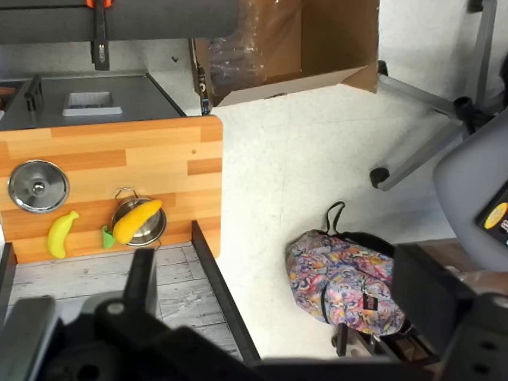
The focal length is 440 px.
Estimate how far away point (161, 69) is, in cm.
119.6
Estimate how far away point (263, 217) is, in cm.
148.6
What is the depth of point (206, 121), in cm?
73.4
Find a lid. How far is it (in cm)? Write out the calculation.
Pixel: (39, 186)
Edge pixels: (8, 186), (68, 186)
Apparent size = 68 - 8 = 60 px
Real size ≈ 9.4 cm
Distance = focal length · real size / apparent size = 440 · 9.4 / 60 = 68.9 cm
